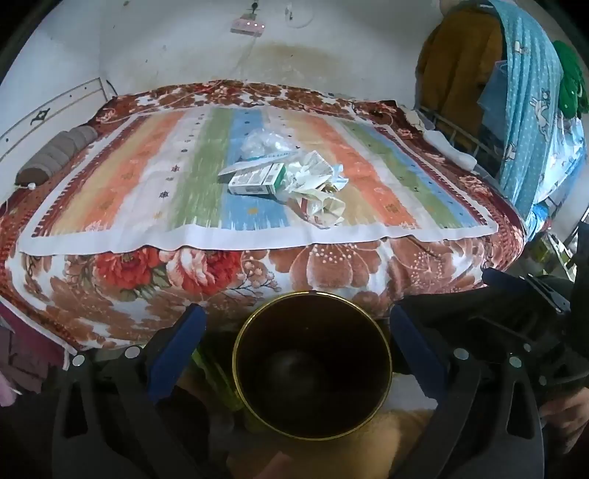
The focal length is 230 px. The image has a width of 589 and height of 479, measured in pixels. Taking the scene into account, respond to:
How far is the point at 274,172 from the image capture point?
418mm

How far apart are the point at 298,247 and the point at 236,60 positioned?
1249 millimetres

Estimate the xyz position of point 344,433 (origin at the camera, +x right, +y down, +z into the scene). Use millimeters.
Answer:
(62, 255, 219)

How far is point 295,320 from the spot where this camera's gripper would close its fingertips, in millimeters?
309

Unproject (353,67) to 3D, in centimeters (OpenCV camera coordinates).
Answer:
(34.5, -109.2, 105.7)

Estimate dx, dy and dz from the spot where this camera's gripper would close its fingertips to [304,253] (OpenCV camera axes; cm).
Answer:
(1.0, -1.9, 23.0)

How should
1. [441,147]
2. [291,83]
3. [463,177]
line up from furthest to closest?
[291,83]
[441,147]
[463,177]

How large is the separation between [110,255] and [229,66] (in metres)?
1.248

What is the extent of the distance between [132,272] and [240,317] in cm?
21.1

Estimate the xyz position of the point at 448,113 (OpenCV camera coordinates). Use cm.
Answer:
(92.7, -79.9, 98.6)

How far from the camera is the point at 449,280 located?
1.516 ft

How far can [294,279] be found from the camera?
356 mm

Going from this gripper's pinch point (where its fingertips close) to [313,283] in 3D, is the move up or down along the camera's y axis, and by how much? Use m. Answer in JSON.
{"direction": "down", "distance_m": 0.032}

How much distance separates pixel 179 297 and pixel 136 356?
296 millimetres

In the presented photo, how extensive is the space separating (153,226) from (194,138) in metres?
0.407

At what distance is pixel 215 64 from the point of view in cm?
93.1

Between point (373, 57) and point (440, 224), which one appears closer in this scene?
point (440, 224)

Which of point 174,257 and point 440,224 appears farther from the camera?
point 440,224

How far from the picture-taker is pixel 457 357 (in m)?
0.061

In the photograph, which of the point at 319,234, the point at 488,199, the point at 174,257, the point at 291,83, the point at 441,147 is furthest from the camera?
the point at 291,83

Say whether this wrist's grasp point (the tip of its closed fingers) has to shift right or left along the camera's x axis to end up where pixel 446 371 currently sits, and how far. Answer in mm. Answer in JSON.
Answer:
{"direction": "right", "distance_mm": 53}

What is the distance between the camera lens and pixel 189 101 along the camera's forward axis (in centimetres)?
87.8

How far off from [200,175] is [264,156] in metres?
0.152

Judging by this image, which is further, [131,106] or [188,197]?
[131,106]

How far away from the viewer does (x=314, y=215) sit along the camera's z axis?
0.418 metres

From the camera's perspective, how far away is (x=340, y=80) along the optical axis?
44.27 inches

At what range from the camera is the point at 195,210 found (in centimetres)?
37.2
